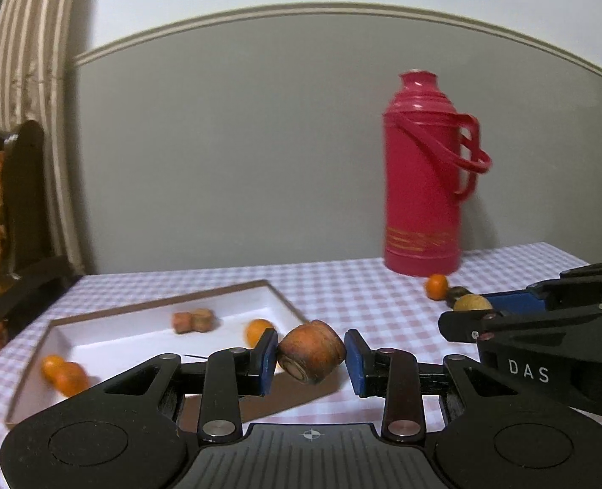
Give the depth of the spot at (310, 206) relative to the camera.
0.654 m
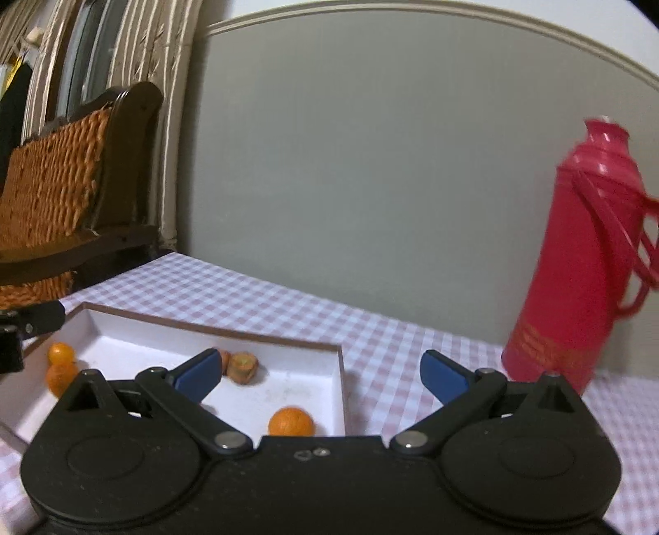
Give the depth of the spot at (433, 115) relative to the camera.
0.408 m
